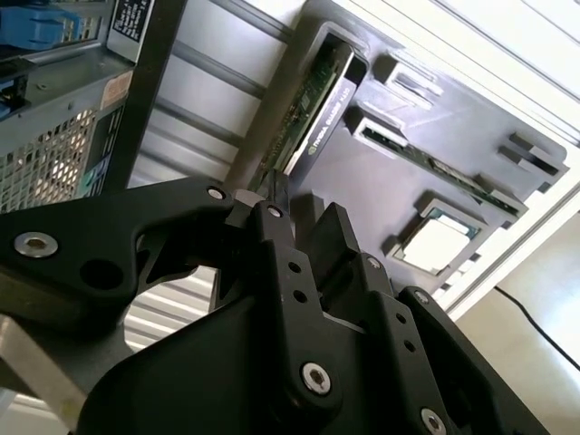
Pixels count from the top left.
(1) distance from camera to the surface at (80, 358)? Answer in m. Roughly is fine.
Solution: Roughly 0.06 metres
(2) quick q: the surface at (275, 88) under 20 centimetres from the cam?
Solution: No
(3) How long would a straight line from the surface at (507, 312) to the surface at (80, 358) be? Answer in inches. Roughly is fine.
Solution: Roughly 72 inches
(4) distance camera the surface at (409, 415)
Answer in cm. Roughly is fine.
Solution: Roughly 6 centimetres
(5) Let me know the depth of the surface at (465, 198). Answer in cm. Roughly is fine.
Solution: Roughly 28 centimetres
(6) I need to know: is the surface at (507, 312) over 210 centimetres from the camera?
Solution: No
